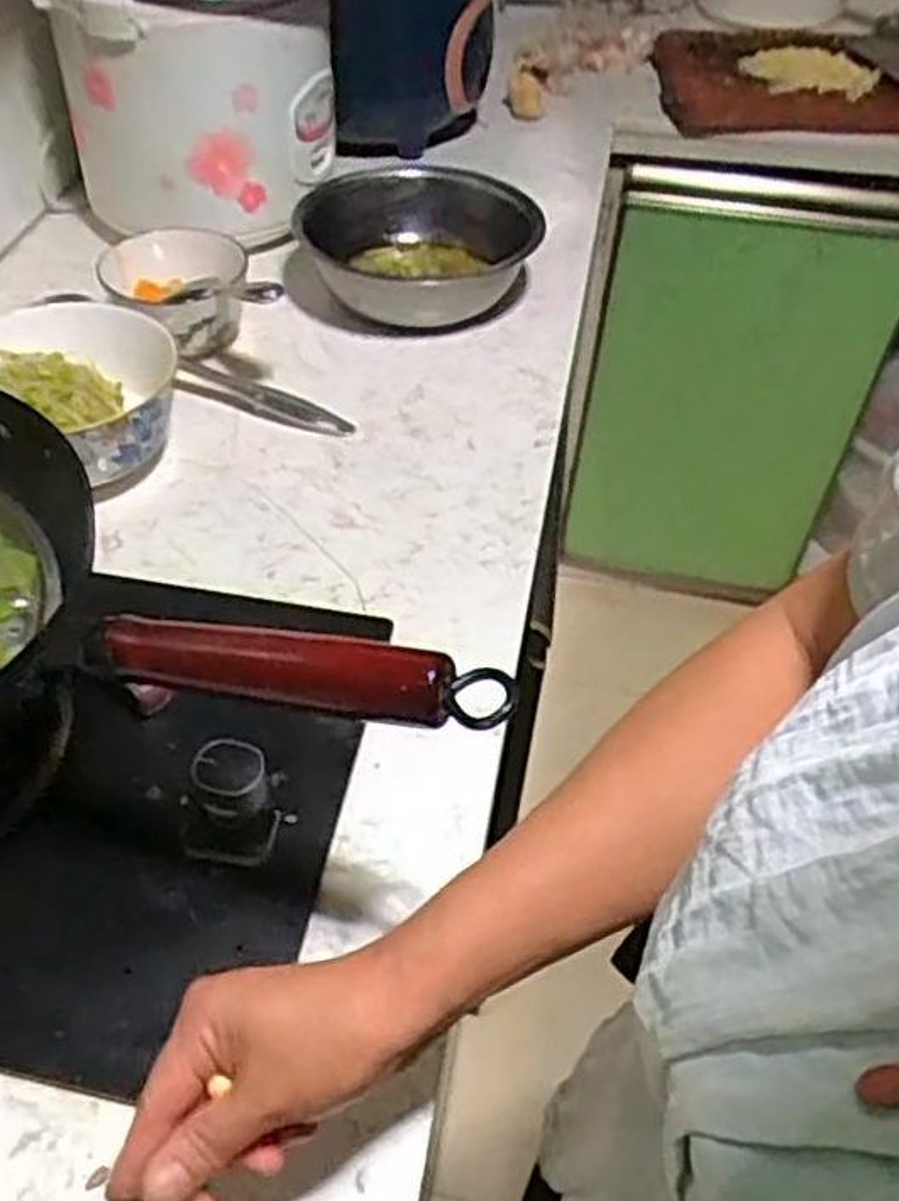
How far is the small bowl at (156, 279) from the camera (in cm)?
89.3
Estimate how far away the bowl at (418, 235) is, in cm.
95.8
